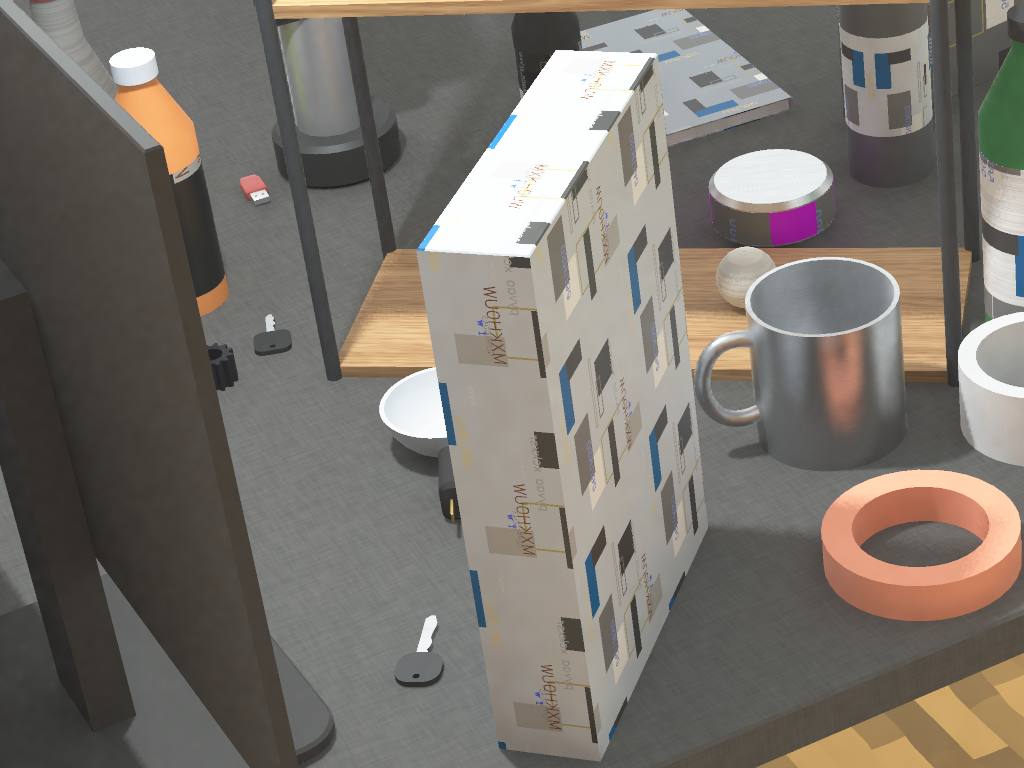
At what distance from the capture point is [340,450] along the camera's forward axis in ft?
5.538

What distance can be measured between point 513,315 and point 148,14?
1110 mm

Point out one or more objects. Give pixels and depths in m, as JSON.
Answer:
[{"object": "mug", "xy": [819, 376], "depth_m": 1.567}]

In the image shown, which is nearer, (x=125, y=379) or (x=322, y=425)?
(x=125, y=379)

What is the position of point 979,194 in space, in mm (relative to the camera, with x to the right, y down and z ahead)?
(321, -130, 1858)

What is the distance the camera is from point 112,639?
1.444 m

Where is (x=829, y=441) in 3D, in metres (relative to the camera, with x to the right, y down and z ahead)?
(0.187, 0.034, 1.591)

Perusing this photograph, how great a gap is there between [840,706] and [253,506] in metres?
0.404

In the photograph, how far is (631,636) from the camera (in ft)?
4.729

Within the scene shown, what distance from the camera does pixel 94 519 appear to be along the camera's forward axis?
1.390 m

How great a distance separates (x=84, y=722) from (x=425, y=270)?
14.50 inches

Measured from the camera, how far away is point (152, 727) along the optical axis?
1462 mm

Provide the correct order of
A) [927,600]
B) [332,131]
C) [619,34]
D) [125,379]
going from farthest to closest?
[619,34]
[332,131]
[927,600]
[125,379]

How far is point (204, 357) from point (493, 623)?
0.336m

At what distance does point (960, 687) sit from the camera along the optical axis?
2670mm

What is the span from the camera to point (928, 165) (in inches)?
74.20

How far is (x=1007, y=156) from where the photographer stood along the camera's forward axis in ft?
5.299

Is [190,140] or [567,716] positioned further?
[190,140]
